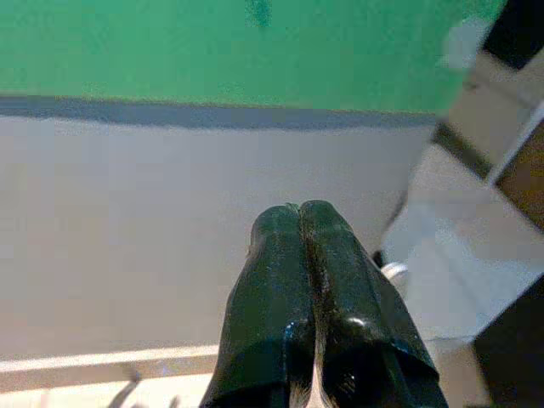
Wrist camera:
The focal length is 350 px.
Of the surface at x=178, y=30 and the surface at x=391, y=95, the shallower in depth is the surface at x=178, y=30.
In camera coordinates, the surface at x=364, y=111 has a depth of 38.0 centimeters.
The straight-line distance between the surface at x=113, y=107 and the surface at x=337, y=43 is 22.5 centimeters.
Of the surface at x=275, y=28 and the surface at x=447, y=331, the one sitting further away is the surface at x=447, y=331.
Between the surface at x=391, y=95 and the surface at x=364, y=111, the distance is 3.2 centimeters.
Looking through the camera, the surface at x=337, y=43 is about 32.9 centimeters away.
